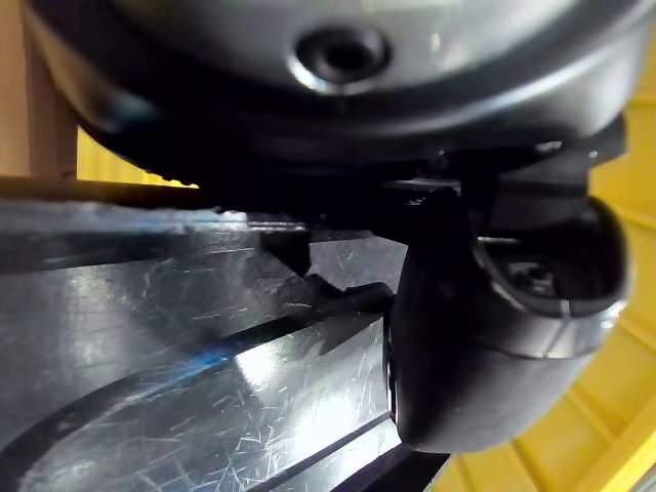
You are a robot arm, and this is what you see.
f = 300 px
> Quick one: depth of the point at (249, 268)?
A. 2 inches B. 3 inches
B. 3 inches
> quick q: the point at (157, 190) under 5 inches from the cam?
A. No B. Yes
B. Yes
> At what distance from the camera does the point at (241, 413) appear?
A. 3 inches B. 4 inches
B. 4 inches
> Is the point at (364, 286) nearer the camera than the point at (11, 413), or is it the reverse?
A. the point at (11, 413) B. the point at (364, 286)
A. the point at (11, 413)
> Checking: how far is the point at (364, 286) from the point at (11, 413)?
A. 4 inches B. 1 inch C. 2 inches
A. 4 inches
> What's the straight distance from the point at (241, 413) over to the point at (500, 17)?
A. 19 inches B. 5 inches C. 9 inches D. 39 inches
B. 5 inches
